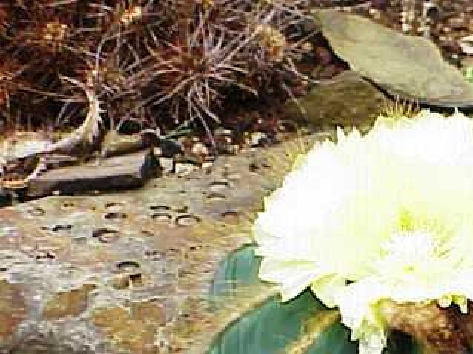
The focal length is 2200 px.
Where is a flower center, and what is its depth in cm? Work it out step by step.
Location: (408, 252)
Edges: (380, 264), (435, 240)
Size in pixels = sqrt((435 - 380)^2 + (264 - 240)^2) = 60 px
Real size ≈ 2.6 cm
Depth = focal length * real size / size in pixels = 2200 * 2.6 / 60 = 95.3 cm
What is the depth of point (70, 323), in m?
1.378
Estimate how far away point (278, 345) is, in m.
1.005
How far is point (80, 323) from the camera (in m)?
1.378
